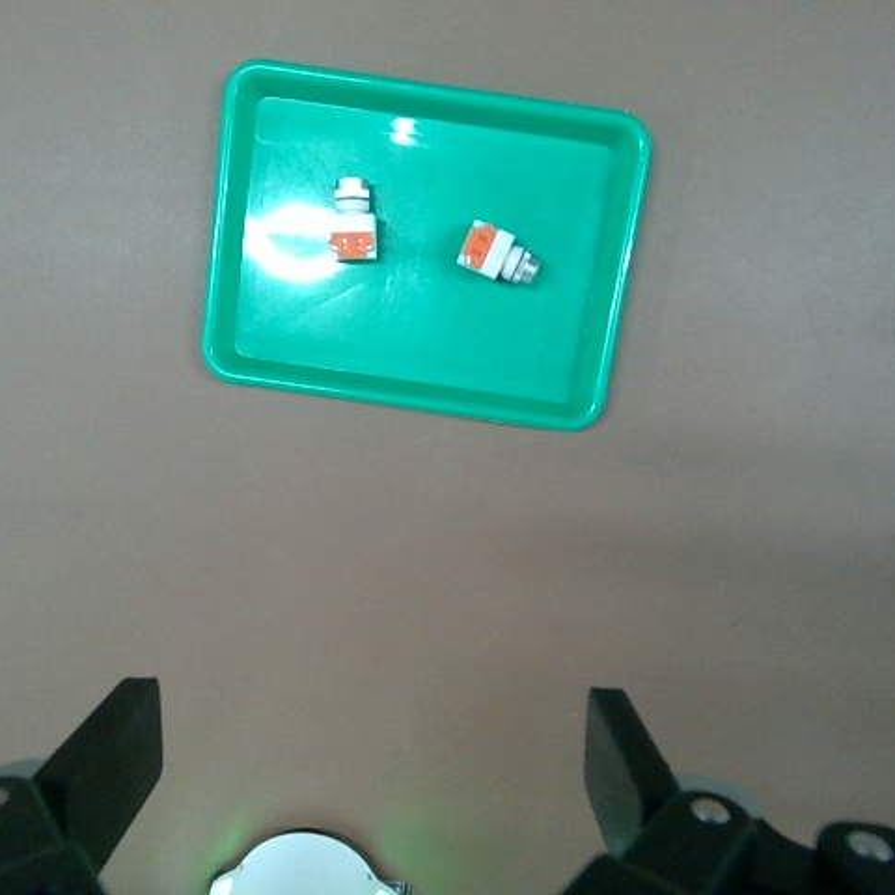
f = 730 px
Input: I'd like to know the width of the green tray at (403,327).
Output: Around 13.1 inches
Input: What is the distance between the camera and the green tray at (403,327)?
Output: Around 24.2 inches
